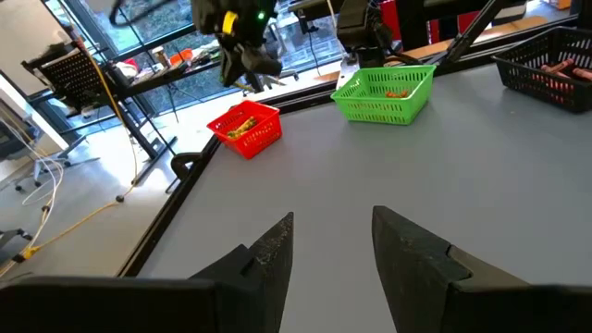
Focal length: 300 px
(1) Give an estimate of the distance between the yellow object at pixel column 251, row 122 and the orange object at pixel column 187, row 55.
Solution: Roughly 1732 mm
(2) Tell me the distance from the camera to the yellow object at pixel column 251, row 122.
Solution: Roughly 680 mm
